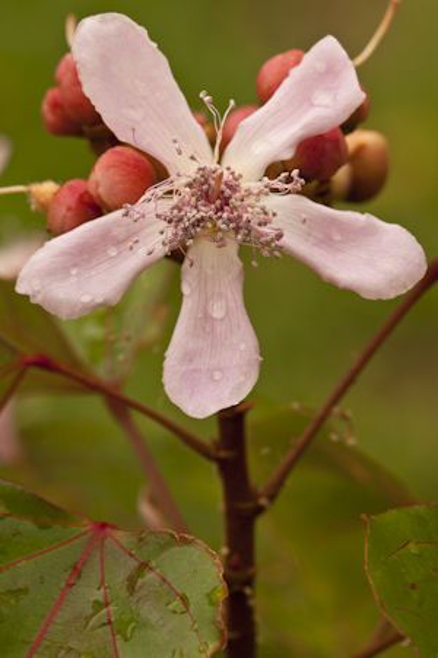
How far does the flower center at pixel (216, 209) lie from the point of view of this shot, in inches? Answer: 5.8 in
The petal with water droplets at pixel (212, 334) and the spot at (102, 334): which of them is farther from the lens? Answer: The spot at (102, 334)
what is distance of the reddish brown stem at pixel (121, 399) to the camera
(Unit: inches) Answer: 6.0 in
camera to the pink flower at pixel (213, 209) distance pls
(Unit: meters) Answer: 0.148 m
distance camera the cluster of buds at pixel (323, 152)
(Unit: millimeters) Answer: 142 mm
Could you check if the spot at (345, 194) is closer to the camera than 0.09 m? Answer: No
